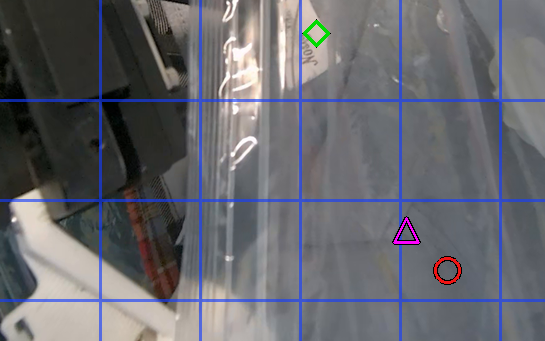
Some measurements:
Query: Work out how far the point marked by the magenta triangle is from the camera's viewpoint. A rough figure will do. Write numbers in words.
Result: Seventeen centimetres.
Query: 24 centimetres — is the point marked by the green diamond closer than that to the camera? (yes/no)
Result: Yes.
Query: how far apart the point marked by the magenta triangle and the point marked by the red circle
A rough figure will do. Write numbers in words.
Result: Two centimetres.
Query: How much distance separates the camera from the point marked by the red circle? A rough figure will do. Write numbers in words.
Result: Eighteen centimetres.
